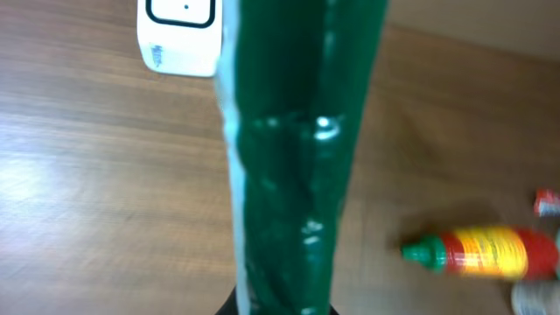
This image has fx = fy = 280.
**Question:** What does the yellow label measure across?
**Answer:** 7.2 cm.

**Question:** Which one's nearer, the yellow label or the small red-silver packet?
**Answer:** The yellow label.

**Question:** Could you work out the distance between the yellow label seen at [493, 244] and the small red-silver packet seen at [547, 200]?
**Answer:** 18.5 cm.

